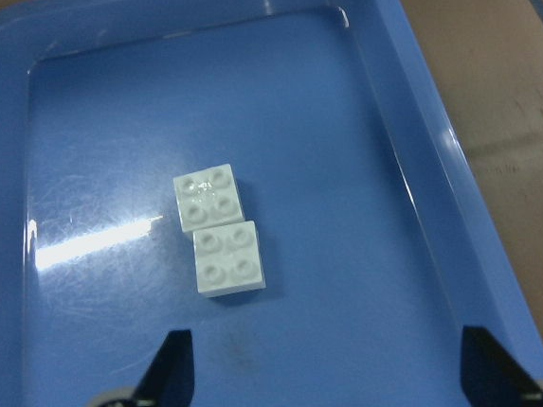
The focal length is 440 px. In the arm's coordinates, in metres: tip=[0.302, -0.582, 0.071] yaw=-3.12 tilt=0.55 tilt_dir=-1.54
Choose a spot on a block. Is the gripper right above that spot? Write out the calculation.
Block: pixel (227, 255)
Spot straight below the gripper: (318, 350)
Error right in the picture ≈ -0.044 m
Error up in the picture ≈ 0.045 m
Picture right, in the arm's axes = (cos(yaw), sin(yaw)) = (cos(-3.12), sin(-3.12)) = (-1.000, -0.022)
Picture up, in the arm's axes = (-sin(yaw), cos(yaw)) = (0.022, -1.000)
Move = error right × picture right + error up × picture up = -0.044 × (-1.000, -0.022) + 0.045 × (0.022, -1.000) = (0.045, -0.044) m
Goal = tip + move = (0.302, -0.582) + (0.045, -0.044) = (0.347, -0.626) m
Distance to move = √(0.045² + (-0.044)²) = 0.063 m
Lined up (within 0.02 m)? 0.063 ≥ 0.02, so no
